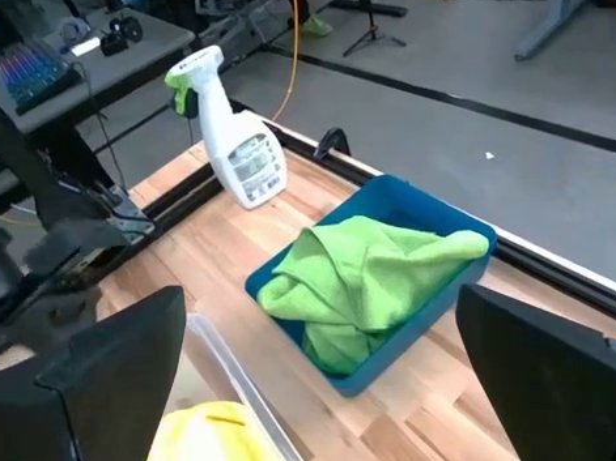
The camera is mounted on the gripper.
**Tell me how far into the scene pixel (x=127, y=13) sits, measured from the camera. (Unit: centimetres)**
Around 116.5cm.

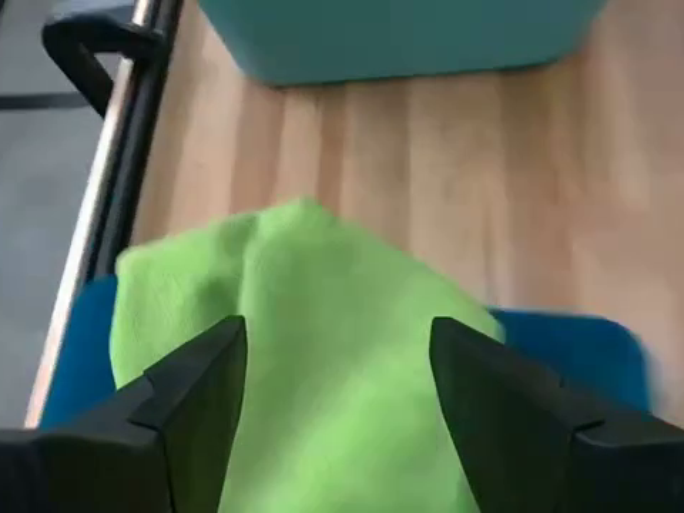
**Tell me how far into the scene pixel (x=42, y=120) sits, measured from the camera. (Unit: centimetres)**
Around 145.0cm.

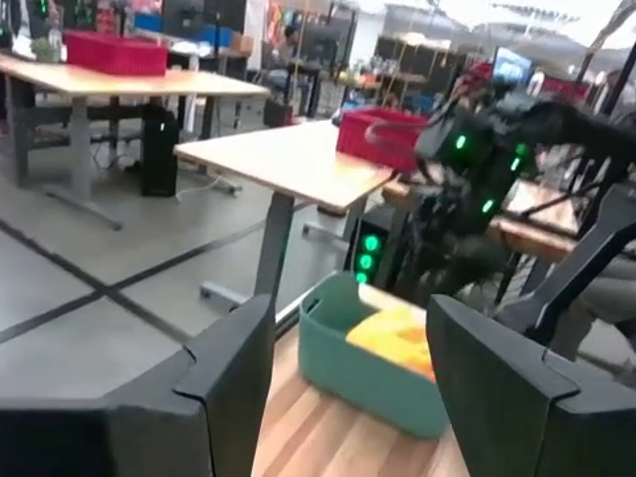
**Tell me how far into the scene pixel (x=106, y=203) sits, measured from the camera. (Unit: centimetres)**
Around 305.4cm.

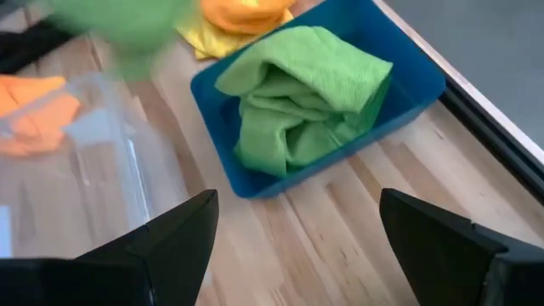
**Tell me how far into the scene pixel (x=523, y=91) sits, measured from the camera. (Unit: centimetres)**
Around 115.3cm.

